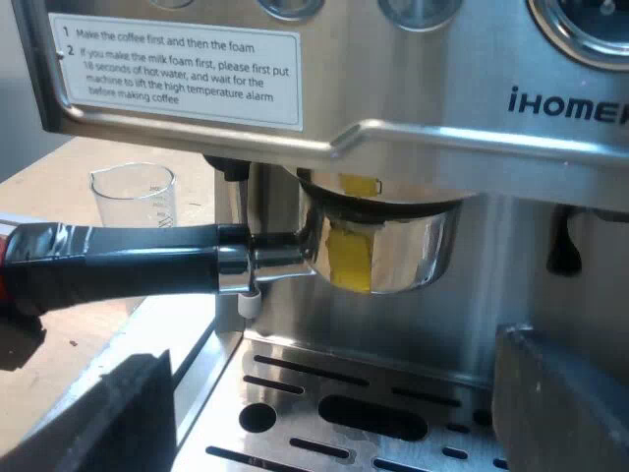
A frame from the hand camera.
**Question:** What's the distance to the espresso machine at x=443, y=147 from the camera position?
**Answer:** 6.0 inches

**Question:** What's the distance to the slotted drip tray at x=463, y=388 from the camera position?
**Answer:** 12.8 inches

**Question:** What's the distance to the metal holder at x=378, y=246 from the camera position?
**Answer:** 7.8 inches

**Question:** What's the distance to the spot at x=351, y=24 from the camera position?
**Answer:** 5.6 inches

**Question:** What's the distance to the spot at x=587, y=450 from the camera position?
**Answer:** 3.1 inches

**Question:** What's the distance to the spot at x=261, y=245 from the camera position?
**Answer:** 8.7 inches

